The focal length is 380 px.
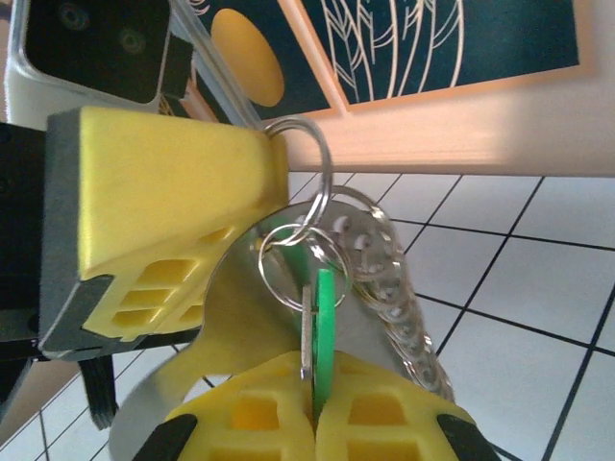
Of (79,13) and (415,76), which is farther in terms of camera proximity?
(415,76)

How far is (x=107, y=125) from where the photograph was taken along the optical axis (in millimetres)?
69

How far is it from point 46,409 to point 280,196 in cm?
70.1

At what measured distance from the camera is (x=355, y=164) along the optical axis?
0.680m

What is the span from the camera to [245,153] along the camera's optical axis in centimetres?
7.1

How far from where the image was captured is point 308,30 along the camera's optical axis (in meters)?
0.538

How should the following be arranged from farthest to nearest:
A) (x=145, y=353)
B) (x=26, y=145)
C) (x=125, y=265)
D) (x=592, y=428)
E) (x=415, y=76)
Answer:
(x=145, y=353)
(x=415, y=76)
(x=592, y=428)
(x=26, y=145)
(x=125, y=265)

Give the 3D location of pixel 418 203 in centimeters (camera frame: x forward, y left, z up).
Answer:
(50.9, -14.9, 4.2)

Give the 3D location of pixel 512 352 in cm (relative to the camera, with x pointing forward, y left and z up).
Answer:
(30.3, -16.5, -9.5)

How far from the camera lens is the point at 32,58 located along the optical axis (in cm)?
11.8

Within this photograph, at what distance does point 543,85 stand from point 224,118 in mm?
571

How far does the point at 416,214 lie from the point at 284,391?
0.449 metres

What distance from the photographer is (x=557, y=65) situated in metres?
0.368

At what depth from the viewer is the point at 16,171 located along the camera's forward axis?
10.5 cm

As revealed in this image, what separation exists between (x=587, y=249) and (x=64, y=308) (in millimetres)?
398

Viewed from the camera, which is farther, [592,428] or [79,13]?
[592,428]

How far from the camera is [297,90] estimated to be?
0.647 metres

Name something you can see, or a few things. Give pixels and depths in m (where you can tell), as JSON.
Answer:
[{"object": "shiny metal tag", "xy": [241, 318], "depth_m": 0.085}, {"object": "green-headed key", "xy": [324, 318], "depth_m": 0.064}, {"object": "small split ring", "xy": [289, 264]}, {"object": "silver chain", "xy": [404, 322]}, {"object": "silver key blade", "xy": [306, 331]}]
